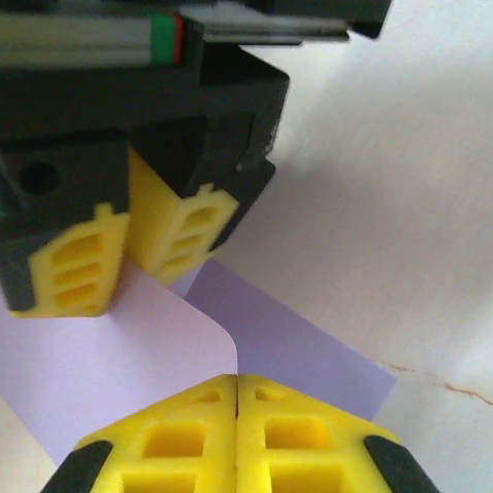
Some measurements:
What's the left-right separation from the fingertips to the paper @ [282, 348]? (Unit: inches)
Probably 0.6 in to the right.
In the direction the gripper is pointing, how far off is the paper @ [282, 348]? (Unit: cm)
I'd say 4.3 cm.
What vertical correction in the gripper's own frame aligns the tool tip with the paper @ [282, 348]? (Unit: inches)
Move 0.9 in down.
